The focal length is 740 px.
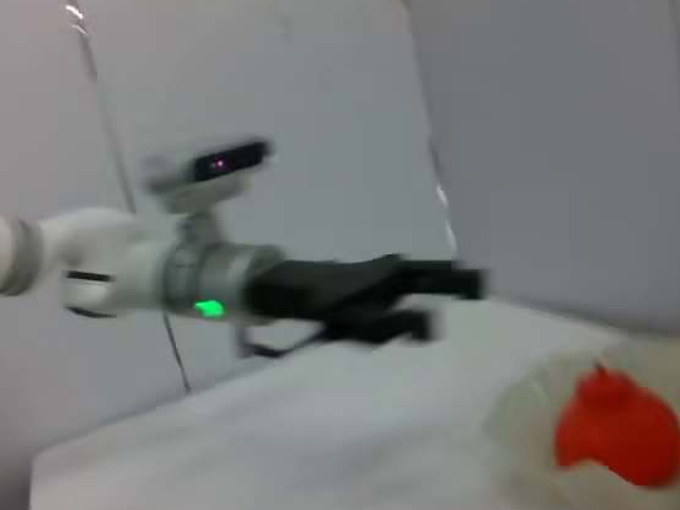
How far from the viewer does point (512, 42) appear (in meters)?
0.812

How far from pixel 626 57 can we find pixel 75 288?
0.523 metres

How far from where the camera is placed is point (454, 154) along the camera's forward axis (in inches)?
38.24

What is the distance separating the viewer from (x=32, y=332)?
2.752 feet

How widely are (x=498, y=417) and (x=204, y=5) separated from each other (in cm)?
58.5

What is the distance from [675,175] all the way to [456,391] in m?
0.285

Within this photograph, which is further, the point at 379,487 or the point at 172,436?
the point at 172,436

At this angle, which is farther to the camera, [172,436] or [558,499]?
[172,436]

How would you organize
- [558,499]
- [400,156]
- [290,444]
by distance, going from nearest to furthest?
1. [558,499]
2. [290,444]
3. [400,156]

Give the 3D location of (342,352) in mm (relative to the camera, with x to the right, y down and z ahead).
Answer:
(3, 122, 931)

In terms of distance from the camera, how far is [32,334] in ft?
2.754

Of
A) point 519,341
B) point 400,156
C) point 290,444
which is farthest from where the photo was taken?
point 400,156

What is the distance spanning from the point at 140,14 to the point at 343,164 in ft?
0.984

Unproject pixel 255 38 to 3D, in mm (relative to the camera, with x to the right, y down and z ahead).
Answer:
(-102, -259, 894)

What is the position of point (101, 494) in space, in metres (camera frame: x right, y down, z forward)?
(-0.224, 0.226, 0.708)

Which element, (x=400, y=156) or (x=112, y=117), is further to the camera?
(x=400, y=156)

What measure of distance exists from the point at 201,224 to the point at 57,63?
36.7cm

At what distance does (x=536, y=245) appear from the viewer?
0.882m

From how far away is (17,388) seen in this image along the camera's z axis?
84.0 centimetres

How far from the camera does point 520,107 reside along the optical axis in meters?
0.831

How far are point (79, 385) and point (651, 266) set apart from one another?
636 millimetres

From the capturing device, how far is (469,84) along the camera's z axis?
2.950ft

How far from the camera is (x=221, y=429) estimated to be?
787 mm
